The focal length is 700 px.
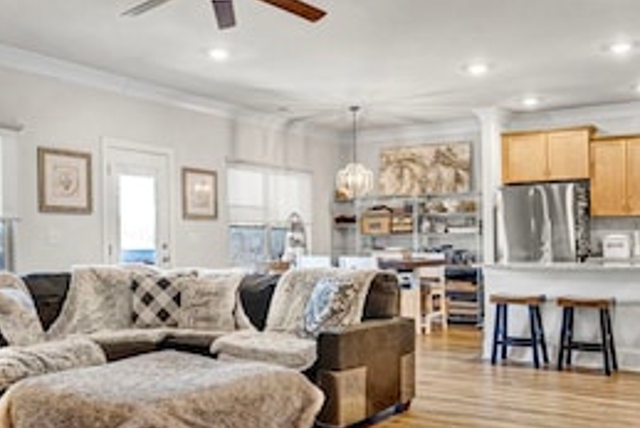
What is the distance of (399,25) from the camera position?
532cm

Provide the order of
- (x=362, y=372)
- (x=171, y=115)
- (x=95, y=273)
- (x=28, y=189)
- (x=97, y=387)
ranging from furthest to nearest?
(x=171, y=115) → (x=28, y=189) → (x=95, y=273) → (x=362, y=372) → (x=97, y=387)

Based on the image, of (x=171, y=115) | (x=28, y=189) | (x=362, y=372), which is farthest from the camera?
(x=171, y=115)

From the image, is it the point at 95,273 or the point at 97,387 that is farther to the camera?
the point at 95,273

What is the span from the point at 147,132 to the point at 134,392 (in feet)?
15.0

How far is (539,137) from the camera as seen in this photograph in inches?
335

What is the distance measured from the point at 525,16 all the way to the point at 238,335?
3066 mm

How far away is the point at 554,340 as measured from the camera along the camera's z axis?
6097mm

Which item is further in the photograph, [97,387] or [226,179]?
[226,179]

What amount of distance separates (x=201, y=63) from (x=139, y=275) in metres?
2.19

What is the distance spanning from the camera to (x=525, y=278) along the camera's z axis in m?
6.23

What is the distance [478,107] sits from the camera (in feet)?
28.0

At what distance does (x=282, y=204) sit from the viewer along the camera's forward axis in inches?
365

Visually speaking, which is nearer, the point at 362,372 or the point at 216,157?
the point at 362,372

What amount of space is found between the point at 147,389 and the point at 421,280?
599 centimetres

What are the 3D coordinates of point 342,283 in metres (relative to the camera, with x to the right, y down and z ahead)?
(0.14, 0.43, 4.32)

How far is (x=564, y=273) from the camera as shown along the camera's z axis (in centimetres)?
604

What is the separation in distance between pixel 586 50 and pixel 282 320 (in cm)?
359

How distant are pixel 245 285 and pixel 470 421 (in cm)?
185

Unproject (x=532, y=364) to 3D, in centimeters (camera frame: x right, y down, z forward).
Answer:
(181, 129, 598)

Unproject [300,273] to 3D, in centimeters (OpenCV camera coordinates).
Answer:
(-14, 42, 486)

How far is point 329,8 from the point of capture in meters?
4.89

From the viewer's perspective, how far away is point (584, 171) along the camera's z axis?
8245mm
